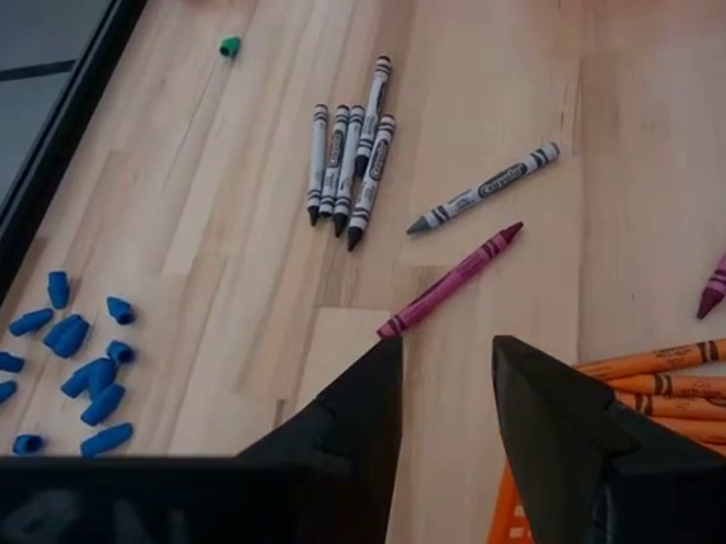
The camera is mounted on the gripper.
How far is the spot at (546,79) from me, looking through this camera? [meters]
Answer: I'd say 0.276 m.
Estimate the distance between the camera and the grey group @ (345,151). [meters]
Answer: It's about 0.300 m away.
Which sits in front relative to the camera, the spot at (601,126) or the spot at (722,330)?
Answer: The spot at (722,330) is nearer.
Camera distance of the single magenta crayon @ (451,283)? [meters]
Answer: Roughly 0.241 m from the viewpoint.
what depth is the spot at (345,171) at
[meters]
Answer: The spot at (345,171) sits about 0.293 m away.
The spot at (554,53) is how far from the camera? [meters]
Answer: Somewhere near 0.282 m.
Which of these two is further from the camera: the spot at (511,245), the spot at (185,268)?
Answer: the spot at (185,268)
